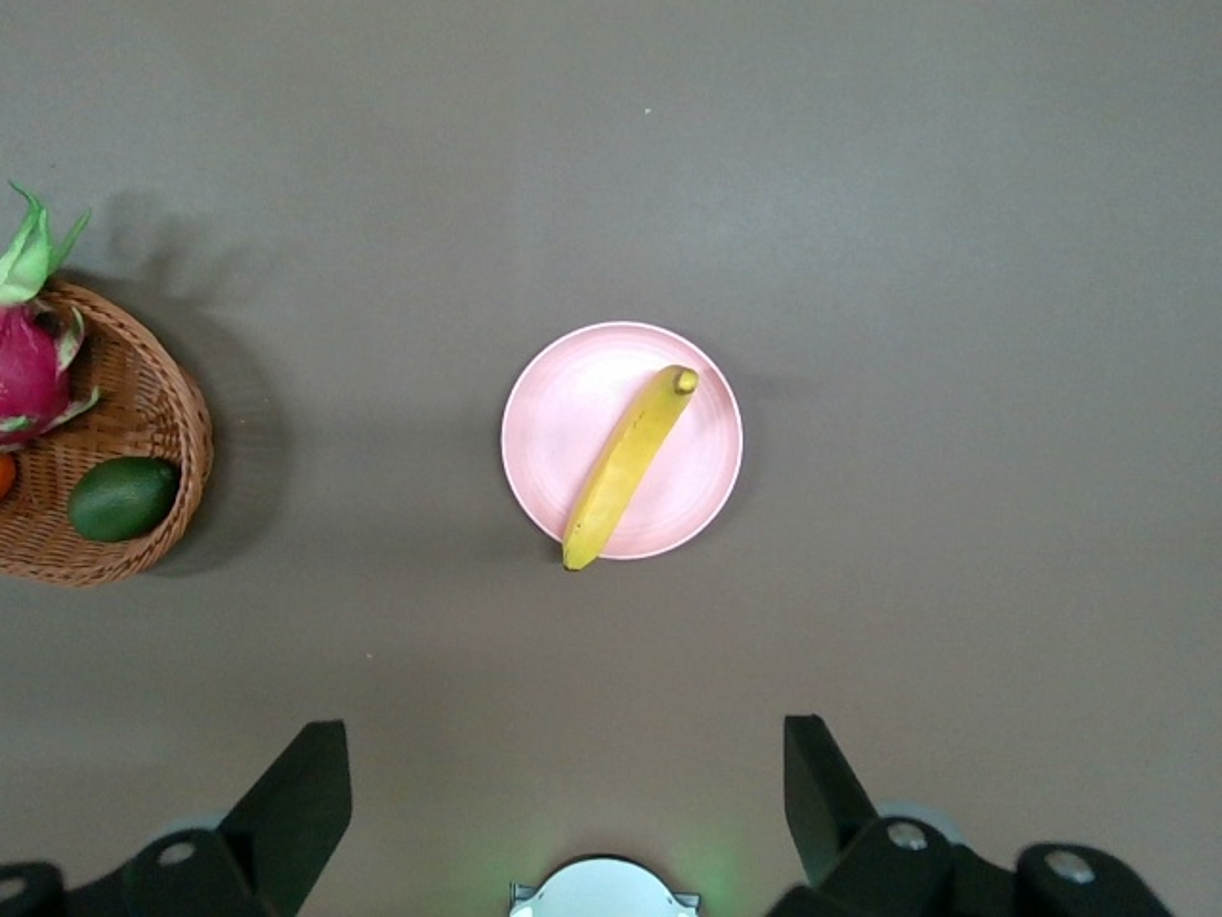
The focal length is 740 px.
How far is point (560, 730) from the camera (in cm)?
68.6
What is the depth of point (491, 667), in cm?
67.4
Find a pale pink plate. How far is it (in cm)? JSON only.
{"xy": [547, 421], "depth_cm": 62.2}
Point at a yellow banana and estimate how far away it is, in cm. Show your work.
Location: (627, 470)
Edge pixels: (565, 567), (678, 368)
Size in the image = √((678 - 565)² + (567 - 368)²) = 229 px
Real size ≈ 18.5 cm
Depth = focal length · real size / size in the image = 740 · 18.5 / 229 = 59.8 cm
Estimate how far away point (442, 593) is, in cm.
66.1
